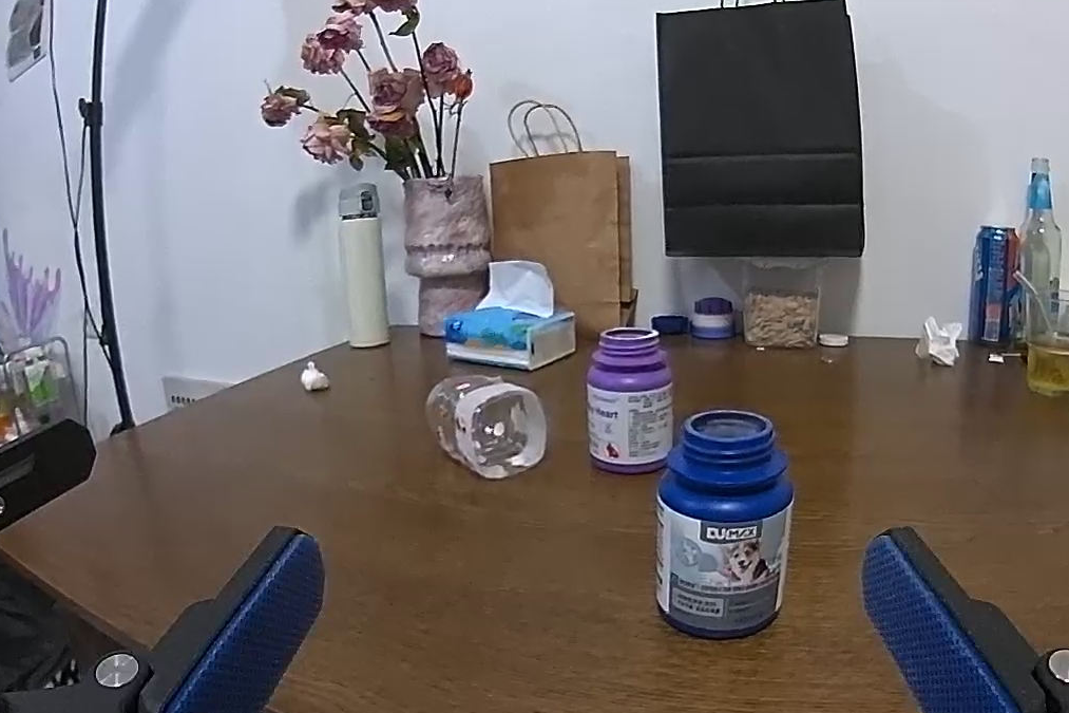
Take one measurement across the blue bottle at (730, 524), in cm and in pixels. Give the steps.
Actual span ≈ 6.0 cm
Edge pixels: (657, 524), (790, 524)
Span in pixels = 790 - 657 = 133 px
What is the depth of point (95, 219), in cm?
85.8
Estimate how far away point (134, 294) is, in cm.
134.5
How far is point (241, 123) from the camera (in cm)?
112.9
